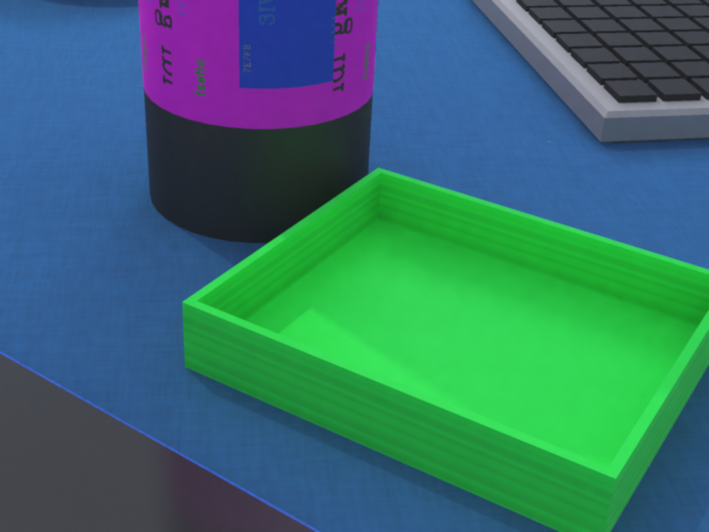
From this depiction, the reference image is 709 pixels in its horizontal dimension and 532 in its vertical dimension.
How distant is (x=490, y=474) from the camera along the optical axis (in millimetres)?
250

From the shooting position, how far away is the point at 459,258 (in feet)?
1.125

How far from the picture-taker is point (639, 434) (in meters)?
0.244

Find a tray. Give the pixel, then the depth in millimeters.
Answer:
[467,342], 303 millimeters

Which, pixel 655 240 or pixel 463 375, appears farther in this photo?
pixel 655 240

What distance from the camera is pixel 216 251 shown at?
1.134 ft

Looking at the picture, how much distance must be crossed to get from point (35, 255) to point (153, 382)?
0.255ft

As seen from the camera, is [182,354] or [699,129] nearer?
[182,354]

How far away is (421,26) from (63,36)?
0.569 ft

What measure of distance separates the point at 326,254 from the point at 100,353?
78 mm

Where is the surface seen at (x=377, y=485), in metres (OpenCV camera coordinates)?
(0.005, 0.052, 0.256)

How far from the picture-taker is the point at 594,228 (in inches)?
14.58

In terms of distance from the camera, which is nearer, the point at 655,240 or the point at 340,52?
the point at 340,52

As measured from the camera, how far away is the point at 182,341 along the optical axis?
30.2 centimetres

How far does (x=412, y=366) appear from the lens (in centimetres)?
29.2

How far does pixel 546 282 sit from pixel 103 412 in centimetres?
14.2

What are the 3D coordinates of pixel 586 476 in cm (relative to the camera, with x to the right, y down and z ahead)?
(5.0, 4.5, 23.5)

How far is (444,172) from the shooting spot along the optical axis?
402 millimetres
